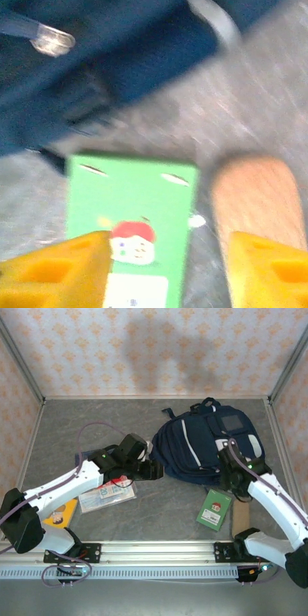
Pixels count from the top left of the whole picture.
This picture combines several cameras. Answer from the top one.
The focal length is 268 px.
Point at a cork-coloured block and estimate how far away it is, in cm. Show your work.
Pixel: (257, 199)
Endpoints: (214, 219), (300, 198)
Apparent span = sqrt((300 - 214)^2 + (219 - 198)^2) = 89 px
Physical span: about 6.1 cm
Distance from the camera = focal length * physical span / apparent span = 268 * 6.1 / 89 = 18.4 cm
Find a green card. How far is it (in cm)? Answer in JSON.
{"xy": [130, 207], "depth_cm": 19.2}
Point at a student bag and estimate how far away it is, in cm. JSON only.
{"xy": [52, 69], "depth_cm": 15.1}
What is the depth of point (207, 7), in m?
0.154
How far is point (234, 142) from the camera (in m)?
0.208
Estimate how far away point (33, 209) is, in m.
0.207
